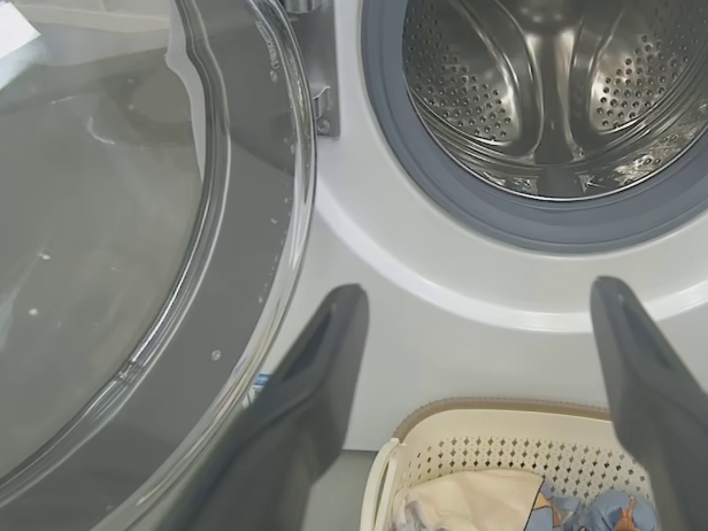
> For this image, determine the depth of the spot at pixel 441,321.
Approx. 51.2 centimeters
> How much is the distance from the spot at pixel 243,272 to the spot at pixel 441,321?
Approx. 23.4 centimeters
> I'd like the distance from the camera to the spot at pixel 633,251.
Approx. 45.6 centimeters
> Checking: how far is the spot at pixel 459,514 from the spot at pixel 501,23?
Approx. 55.0 centimeters
> Which one is closer to the lens, the spot at pixel 243,272 or the spot at pixel 440,399, in this image?
The spot at pixel 243,272
> Tell me if the spot at pixel 501,23 is farther away than the spot at pixel 471,306.
Yes
> Compute the depth of the spot at pixel 459,514 in camera coordinates.
Approx. 52.5 centimeters
